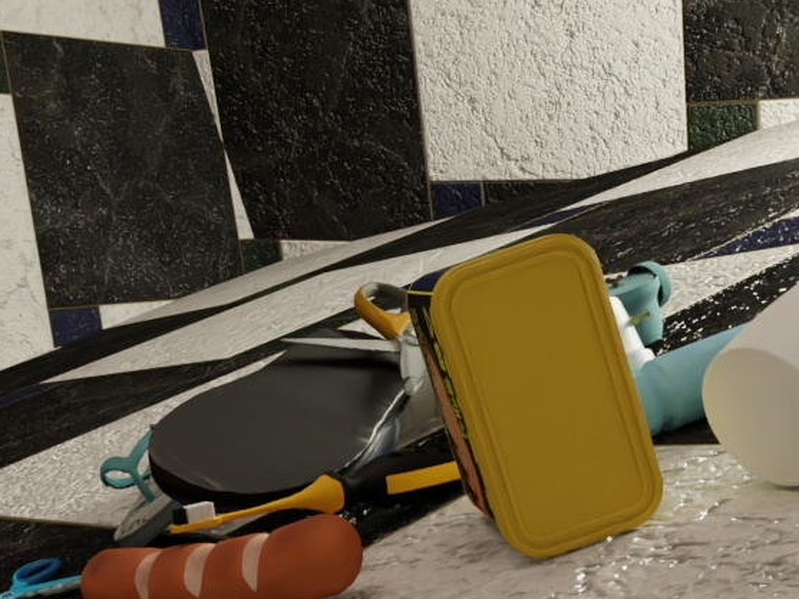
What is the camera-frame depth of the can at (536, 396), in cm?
62.4
